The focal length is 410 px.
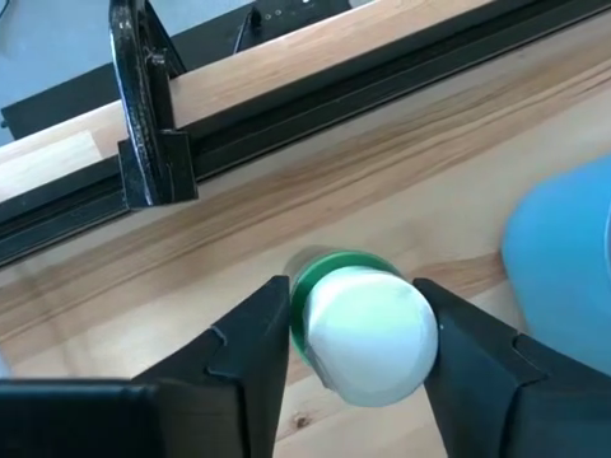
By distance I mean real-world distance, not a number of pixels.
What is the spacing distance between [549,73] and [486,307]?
112 mm

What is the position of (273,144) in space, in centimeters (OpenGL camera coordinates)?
(-1.3, 3.4, -16.5)

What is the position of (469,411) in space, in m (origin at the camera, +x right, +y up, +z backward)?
(0.029, -0.033, -0.072)

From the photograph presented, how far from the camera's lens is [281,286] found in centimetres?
9.8

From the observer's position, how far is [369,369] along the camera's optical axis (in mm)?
79

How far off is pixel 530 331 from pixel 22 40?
49.91 inches

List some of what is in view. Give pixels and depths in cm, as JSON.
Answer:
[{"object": "small green paint bottle", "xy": [358, 323], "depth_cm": 7.9}]

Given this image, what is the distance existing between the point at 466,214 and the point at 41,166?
182 millimetres

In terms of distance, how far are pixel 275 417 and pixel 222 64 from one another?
14.4 cm

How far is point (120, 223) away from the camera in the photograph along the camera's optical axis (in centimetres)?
17.4

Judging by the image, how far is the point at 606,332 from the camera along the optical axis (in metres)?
0.117

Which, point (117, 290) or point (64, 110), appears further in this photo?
point (64, 110)

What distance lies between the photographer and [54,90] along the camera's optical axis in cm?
50.1

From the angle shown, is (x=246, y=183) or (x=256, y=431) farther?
(x=246, y=183)

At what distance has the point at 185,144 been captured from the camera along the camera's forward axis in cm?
15.2

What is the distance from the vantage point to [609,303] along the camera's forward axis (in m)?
0.110

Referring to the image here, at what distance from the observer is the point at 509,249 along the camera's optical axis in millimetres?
172

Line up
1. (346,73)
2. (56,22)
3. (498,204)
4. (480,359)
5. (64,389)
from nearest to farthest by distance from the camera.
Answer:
(64,389)
(480,359)
(346,73)
(498,204)
(56,22)
